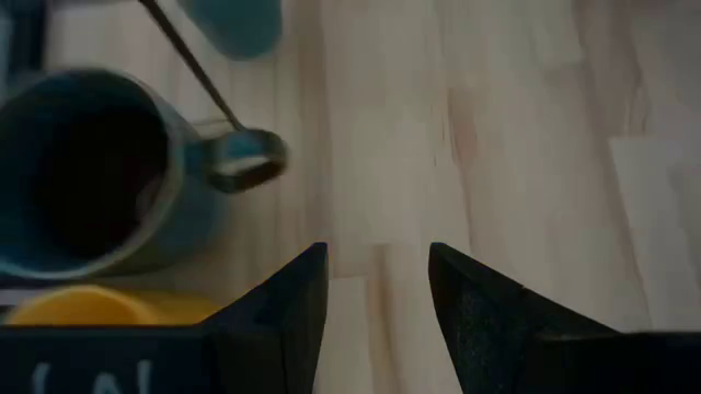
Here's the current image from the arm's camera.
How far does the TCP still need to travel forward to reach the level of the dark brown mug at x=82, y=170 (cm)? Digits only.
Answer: 9.5
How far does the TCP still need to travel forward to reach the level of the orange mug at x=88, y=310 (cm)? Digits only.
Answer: 4.1
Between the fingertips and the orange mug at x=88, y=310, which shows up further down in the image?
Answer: the orange mug at x=88, y=310
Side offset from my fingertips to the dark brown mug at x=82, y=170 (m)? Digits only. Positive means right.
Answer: -0.163
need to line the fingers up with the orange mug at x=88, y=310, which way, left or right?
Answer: left
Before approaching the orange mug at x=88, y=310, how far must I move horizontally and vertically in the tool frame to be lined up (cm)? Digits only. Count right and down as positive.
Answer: [-13.5, 4.9]
